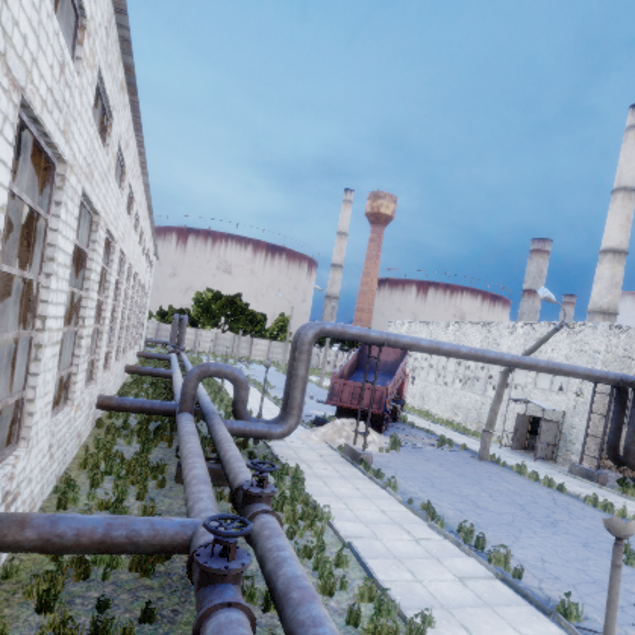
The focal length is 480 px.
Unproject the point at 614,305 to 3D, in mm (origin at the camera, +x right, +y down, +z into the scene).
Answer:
(29754, -969, 47855)

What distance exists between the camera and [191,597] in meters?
7.67

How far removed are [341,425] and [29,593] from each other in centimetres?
1686

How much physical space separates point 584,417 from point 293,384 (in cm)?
1692

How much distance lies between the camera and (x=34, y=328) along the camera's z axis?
8771 mm

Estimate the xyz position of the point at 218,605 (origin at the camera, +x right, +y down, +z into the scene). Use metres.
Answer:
(-1.14, 3.35, 5.34)

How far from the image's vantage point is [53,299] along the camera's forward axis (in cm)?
931

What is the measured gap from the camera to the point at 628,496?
19.7 metres

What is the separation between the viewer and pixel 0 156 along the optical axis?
5866mm

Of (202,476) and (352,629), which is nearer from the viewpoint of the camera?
(352,629)

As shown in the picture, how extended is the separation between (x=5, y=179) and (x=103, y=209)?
27.0 ft

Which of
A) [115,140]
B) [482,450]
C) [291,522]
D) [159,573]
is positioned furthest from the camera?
[482,450]

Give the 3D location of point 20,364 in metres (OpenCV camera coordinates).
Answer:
(-5.60, 0.95, 9.31)

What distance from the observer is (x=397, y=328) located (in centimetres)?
4770

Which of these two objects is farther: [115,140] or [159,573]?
[115,140]

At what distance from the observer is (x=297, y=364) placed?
58.1 feet

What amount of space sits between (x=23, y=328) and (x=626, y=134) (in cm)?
5775

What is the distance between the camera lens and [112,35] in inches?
469

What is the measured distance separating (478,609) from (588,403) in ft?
64.9

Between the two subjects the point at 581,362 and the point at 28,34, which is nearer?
the point at 28,34

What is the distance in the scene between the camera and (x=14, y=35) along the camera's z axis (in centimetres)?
588

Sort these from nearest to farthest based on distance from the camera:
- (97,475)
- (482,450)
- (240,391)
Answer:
(97,475)
(240,391)
(482,450)

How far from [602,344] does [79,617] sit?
1020 inches
